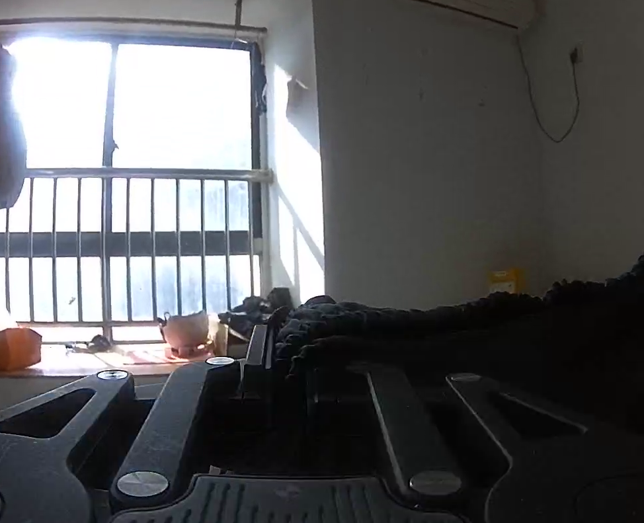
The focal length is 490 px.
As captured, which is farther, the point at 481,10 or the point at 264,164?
the point at 264,164

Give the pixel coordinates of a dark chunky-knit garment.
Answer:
[485,338]

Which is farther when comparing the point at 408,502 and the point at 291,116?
the point at 291,116

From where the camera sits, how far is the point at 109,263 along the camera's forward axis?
2.30 meters

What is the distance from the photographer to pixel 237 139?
2.56 metres

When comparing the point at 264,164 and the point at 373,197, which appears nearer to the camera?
the point at 373,197

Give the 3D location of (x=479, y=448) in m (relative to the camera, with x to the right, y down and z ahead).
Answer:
(0.026, 0.031, 0.075)

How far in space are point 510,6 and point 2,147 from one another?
2478 mm

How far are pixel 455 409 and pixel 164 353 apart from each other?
210.9 cm

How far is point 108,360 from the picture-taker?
1.88 meters

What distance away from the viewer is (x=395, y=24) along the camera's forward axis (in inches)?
80.47

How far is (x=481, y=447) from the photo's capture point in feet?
0.24

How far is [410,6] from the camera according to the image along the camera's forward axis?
207.5cm

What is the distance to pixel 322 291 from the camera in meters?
1.92

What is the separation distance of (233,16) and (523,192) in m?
1.67

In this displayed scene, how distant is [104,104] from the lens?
7.437 feet

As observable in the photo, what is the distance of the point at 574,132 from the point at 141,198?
216.6 centimetres

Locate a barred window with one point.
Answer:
(139,180)

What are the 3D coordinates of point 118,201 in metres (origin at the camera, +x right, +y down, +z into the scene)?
(-1.020, -0.290, 2.321)
